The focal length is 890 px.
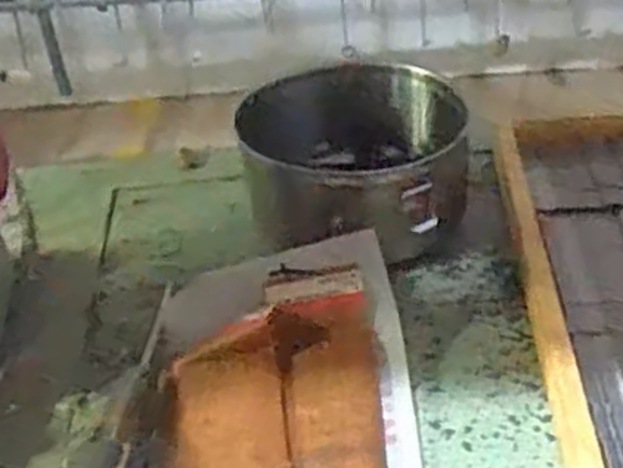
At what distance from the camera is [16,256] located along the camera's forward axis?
2.019ft

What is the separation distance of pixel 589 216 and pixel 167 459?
1.014ft

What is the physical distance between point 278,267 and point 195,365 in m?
0.07

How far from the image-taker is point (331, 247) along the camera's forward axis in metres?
0.51

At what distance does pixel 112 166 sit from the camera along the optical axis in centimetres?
74.2

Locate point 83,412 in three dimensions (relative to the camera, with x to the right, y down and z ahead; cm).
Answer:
(-12.0, 9.6, 49.1)

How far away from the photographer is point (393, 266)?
56.7 cm

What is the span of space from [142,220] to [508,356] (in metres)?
0.29

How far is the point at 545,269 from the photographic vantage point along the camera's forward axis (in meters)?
0.50

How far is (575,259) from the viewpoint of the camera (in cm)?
52.8

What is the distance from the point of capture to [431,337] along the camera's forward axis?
51.0 centimetres

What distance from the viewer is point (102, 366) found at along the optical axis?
521mm

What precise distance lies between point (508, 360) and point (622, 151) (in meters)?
0.23

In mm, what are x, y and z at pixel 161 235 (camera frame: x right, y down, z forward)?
(-100, 2, 633)

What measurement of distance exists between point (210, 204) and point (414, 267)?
0.18 meters

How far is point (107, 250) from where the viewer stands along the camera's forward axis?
2.035ft

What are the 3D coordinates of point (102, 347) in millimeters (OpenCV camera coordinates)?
(-119, 67, 533)
